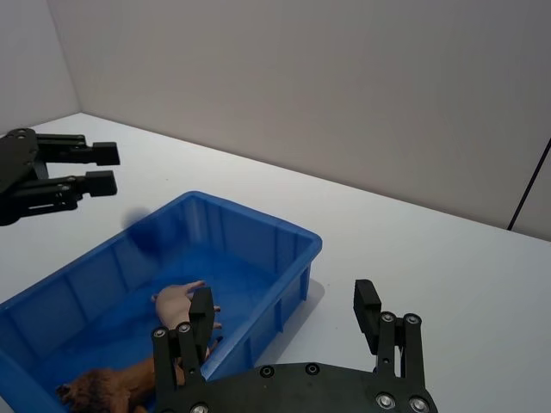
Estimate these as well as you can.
In camera coordinates, the surface at <313, 394> has a depth of eleven centimetres.
In camera coordinates, the surface at <349, 350> has a depth of thirty-one centimetres.
In camera coordinates, the surface at <494, 46> has a depth of thirty-eight centimetres.
In camera coordinates, the surface at <414, 228> has a depth of forty-six centimetres.
In camera coordinates, the surface at <503, 242> has a depth of forty-four centimetres.
